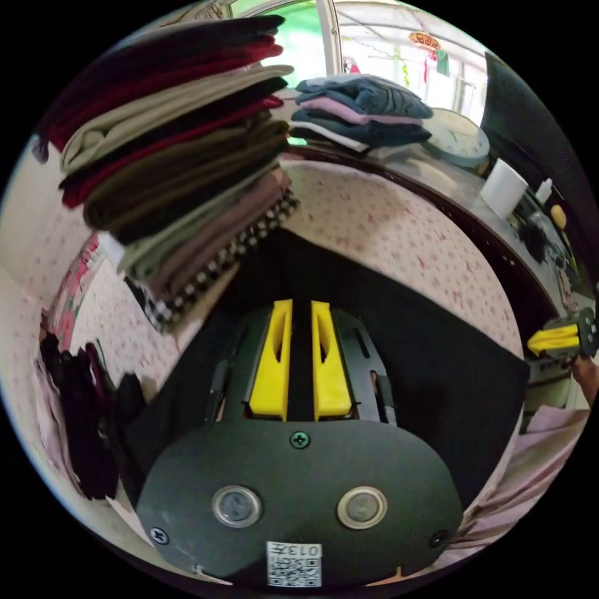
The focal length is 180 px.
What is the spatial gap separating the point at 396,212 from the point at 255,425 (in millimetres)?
418

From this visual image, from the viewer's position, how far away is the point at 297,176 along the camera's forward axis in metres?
0.40

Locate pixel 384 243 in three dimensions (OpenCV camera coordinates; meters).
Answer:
(0.146, -0.107, 0.284)

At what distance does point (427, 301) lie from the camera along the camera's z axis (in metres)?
0.23

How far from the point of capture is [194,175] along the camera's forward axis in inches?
6.05

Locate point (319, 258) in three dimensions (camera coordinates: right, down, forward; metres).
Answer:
(0.026, -0.074, 0.279)

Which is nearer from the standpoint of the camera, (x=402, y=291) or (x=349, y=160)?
(x=402, y=291)

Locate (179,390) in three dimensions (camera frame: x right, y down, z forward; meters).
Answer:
(-0.181, 0.127, 0.201)

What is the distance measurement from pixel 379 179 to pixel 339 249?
0.957 ft

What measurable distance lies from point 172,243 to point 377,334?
0.30 m

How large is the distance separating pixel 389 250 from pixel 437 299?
11.6 cm

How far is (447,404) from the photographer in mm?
164

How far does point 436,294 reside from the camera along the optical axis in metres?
0.23

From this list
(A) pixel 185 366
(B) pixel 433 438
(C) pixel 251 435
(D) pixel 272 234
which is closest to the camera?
(C) pixel 251 435

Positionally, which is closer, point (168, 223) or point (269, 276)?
point (168, 223)

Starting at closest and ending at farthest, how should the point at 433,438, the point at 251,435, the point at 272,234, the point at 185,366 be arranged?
1. the point at 251,435
2. the point at 433,438
3. the point at 185,366
4. the point at 272,234

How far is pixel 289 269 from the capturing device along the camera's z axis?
0.28 m

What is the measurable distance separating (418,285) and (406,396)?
16.8cm

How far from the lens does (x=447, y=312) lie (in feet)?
0.72

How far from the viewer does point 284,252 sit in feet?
0.95

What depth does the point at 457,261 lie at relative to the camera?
0.843 feet

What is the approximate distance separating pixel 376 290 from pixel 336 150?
1.468 ft
